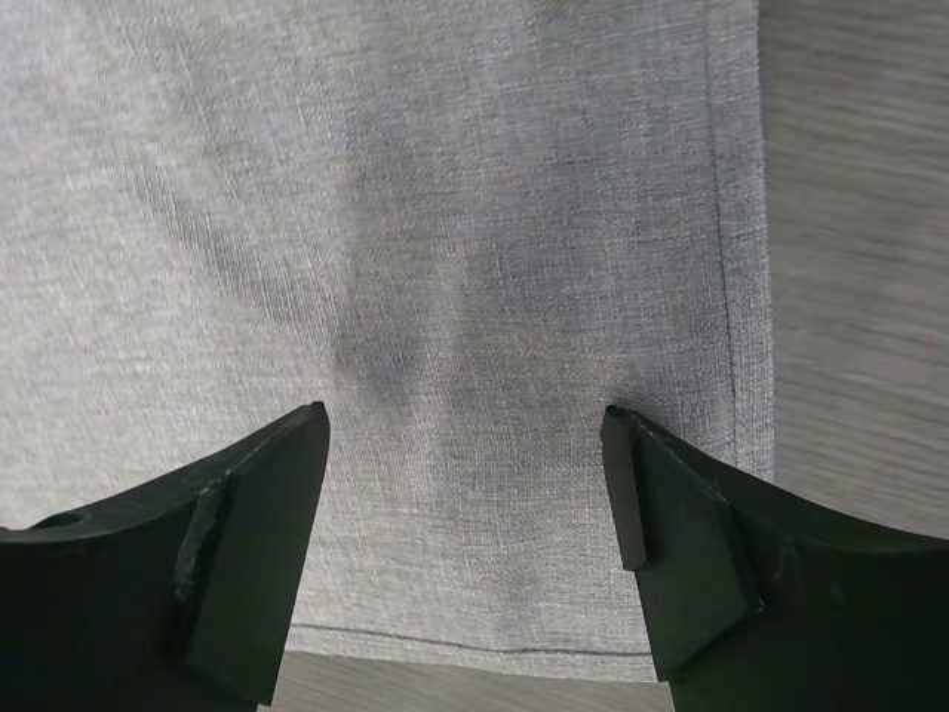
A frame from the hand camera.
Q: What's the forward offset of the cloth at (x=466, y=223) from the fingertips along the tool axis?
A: About 3.5 cm
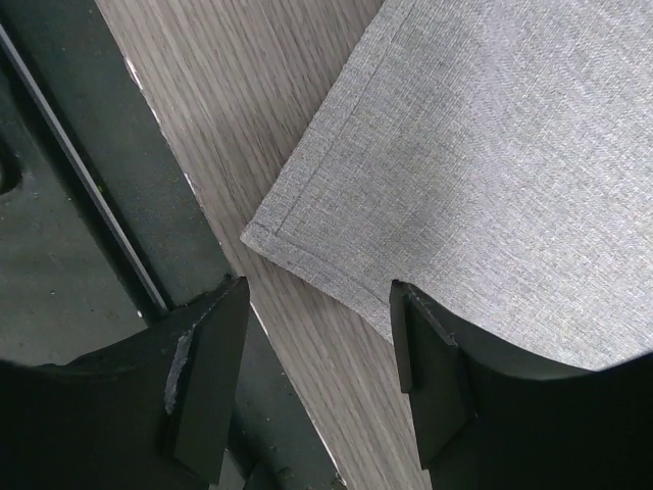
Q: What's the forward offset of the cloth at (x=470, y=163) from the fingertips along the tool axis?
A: About 4.4 cm
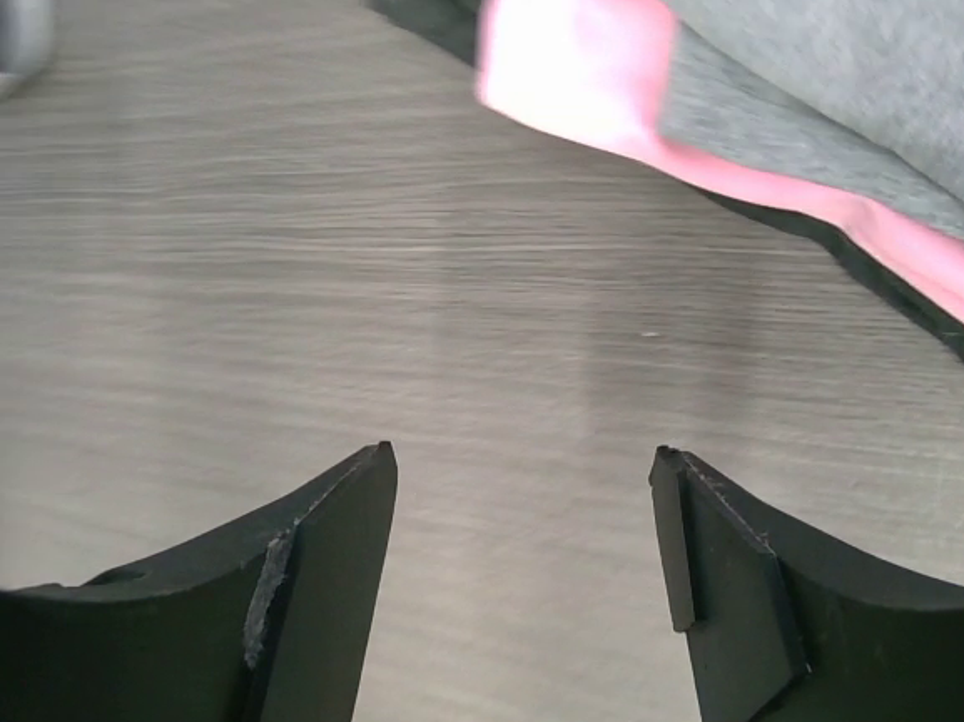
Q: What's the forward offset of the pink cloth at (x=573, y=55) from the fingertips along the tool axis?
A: About 15.0 cm
